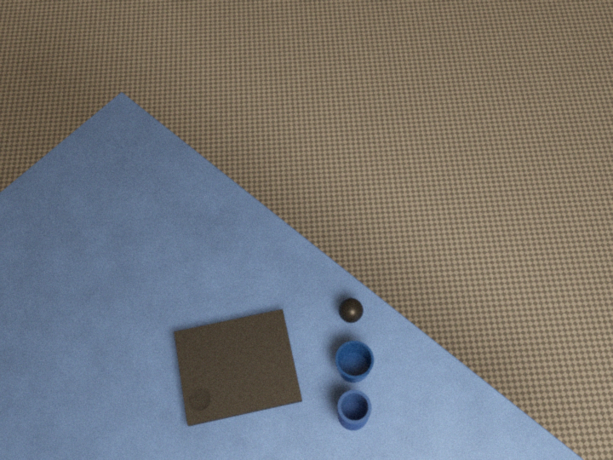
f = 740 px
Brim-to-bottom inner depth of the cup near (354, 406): 5.1 cm
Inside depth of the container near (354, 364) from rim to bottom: 3.8 cm
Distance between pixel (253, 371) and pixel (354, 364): 15.7 cm
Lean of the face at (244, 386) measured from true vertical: 90°
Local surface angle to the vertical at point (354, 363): 90°
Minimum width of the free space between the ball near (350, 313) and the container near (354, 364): 3.8 cm
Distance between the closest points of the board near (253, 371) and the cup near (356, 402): 5.5 cm
